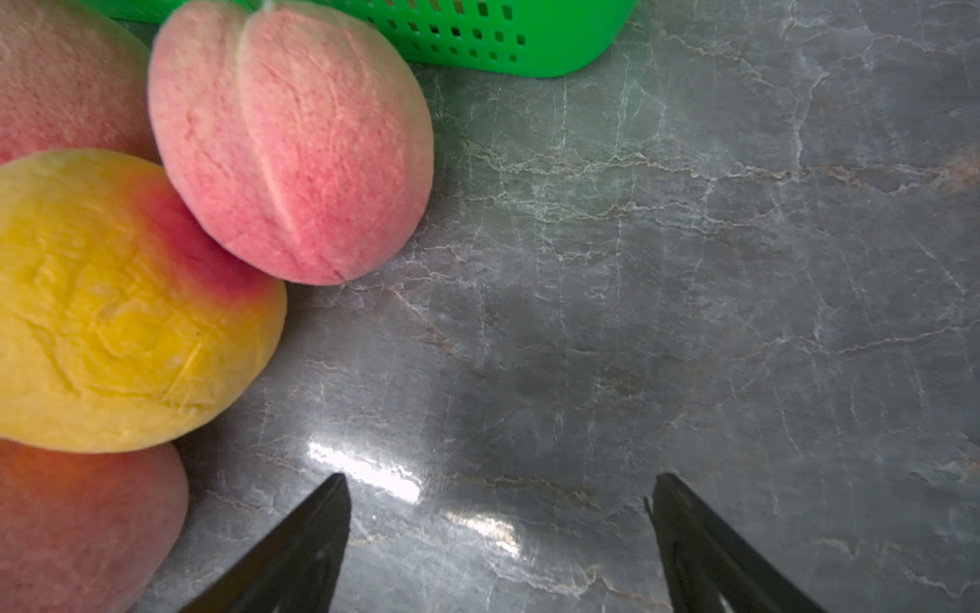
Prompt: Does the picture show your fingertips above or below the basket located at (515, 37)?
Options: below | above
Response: below

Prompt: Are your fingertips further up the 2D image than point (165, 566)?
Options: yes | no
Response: yes

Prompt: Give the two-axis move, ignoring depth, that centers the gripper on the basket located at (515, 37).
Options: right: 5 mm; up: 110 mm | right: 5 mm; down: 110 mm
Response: right: 5 mm; up: 110 mm

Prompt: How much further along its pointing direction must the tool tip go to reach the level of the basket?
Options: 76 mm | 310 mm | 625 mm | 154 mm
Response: 76 mm

